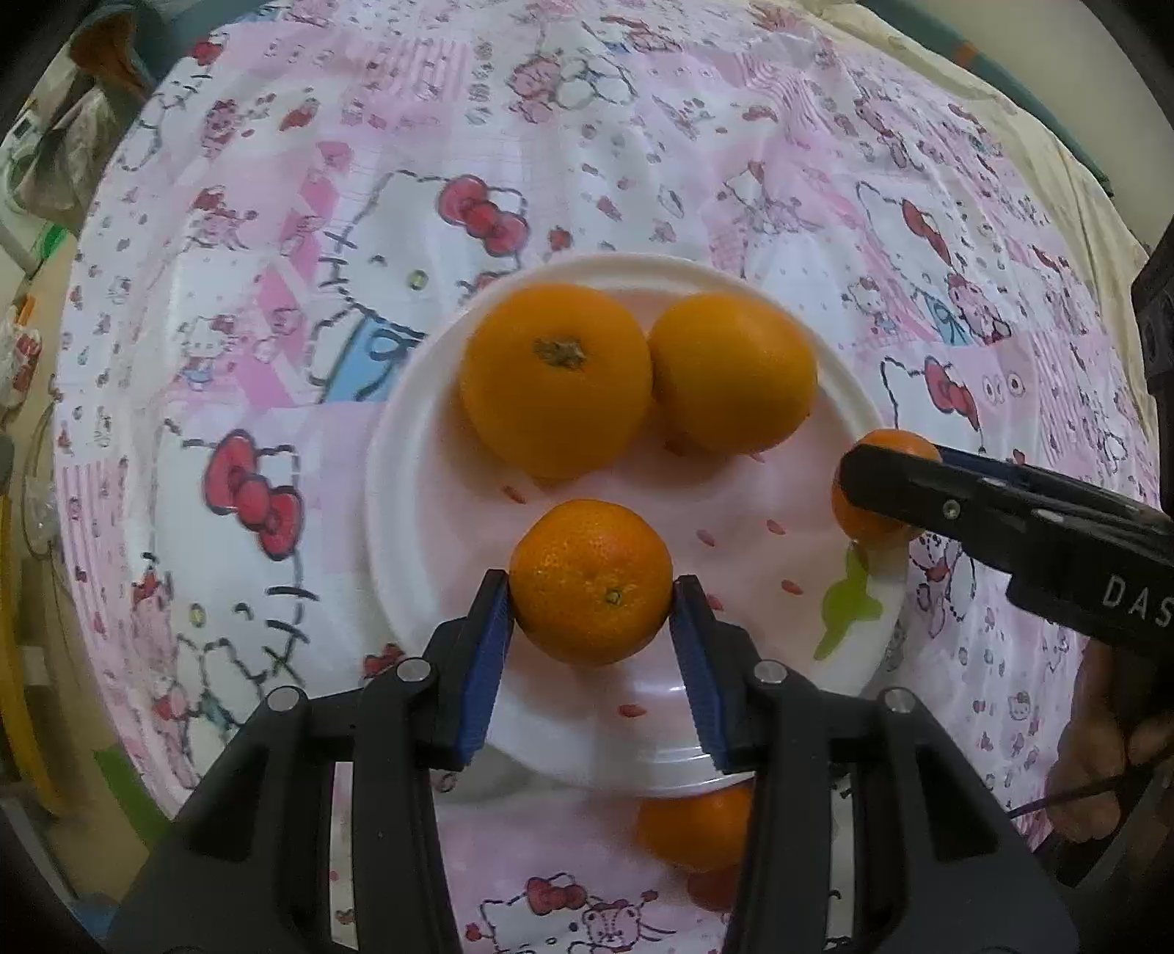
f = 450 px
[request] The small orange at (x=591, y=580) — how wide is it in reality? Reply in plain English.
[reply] The width across the small orange at (x=591, y=580) works out to 42 millimetres.
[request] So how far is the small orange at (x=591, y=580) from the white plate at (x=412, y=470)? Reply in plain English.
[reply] The distance separating the small orange at (x=591, y=580) and the white plate at (x=412, y=470) is roughly 69 millimetres.
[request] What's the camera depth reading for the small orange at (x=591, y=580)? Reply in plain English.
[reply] The range from the camera to the small orange at (x=591, y=580) is 105 millimetres.
